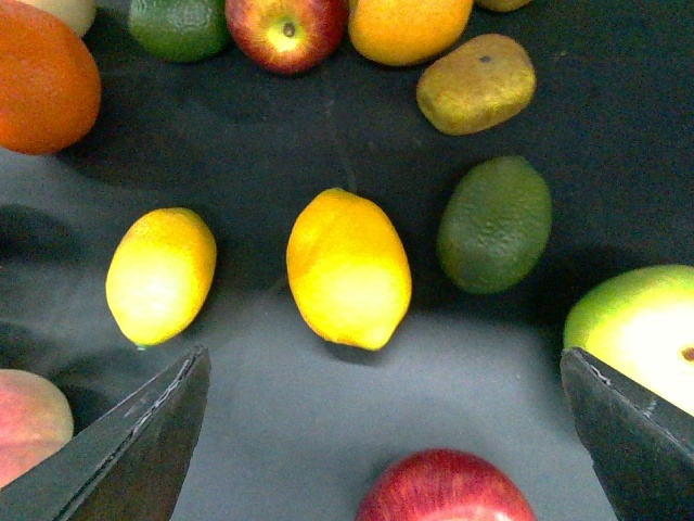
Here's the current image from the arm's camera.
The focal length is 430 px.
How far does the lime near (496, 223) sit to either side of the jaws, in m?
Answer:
Right: 0.066 m
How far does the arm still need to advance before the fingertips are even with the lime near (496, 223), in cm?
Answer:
12.1 cm
